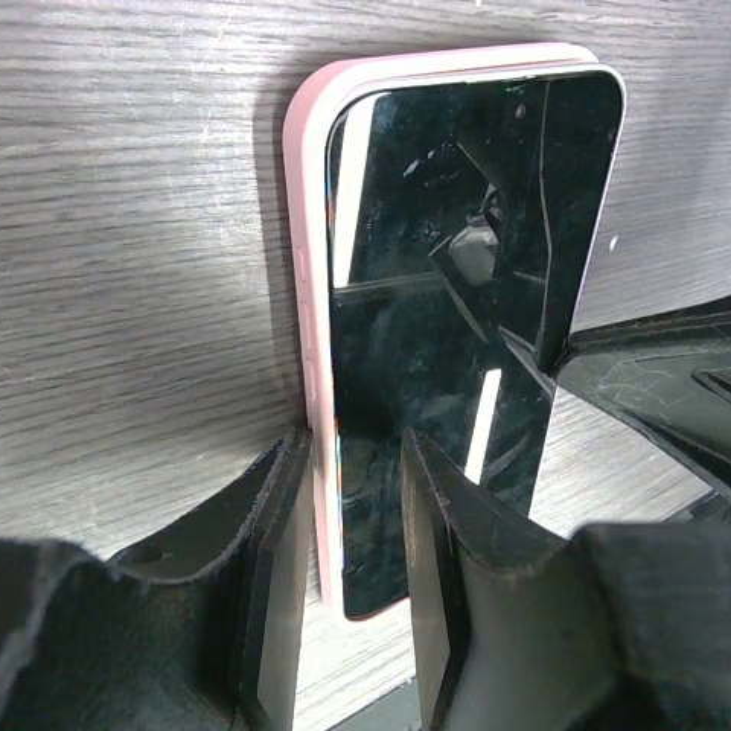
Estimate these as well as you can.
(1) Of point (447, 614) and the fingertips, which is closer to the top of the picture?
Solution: The fingertips are nearer the top of the picture than point (447, 614).
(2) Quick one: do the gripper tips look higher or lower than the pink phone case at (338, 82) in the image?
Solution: The gripper tips are lower in the image.
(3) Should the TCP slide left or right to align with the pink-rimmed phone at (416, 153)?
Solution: Should be right.
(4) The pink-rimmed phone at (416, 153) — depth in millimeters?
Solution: Around 116 mm.
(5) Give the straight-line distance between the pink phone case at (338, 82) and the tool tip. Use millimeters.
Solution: The pink phone case at (338, 82) is 82 mm away.
